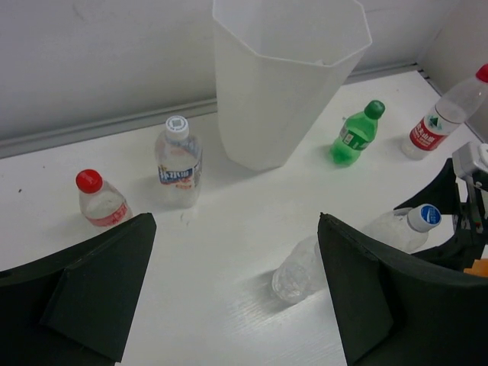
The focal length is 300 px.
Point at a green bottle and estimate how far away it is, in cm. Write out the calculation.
Position in the image: (358, 133)
Opposite edges: (344, 124), (372, 140)
Span in pixels = sqrt((372 - 344)^2 + (140 - 124)^2) = 32 px
Real span: about 5.9 cm
Depth = focal length * real span / span in pixels = 300 * 5.9 / 32 = 55.3 cm
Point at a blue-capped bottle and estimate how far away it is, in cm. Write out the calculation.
Position in the image: (402, 228)
Opposite edges: (393, 210), (418, 247)
Span in pixels = sqrt((418 - 393)^2 + (247 - 210)^2) = 45 px
Real span: about 5.5 cm
Depth = focal length * real span / span in pixels = 300 * 5.5 / 45 = 36.7 cm
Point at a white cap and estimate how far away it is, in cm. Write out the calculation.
Position in the image: (424, 217)
Opposite edges: (410, 224), (439, 210)
Span in pixels = sqrt((439 - 410)^2 + (224 - 210)^2) = 32 px
Real span: about 3.8 cm
Depth = focal length * real span / span in pixels = 300 * 3.8 / 32 = 35.6 cm
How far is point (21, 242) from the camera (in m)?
0.477
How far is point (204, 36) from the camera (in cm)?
58.2
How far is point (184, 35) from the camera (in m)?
0.563
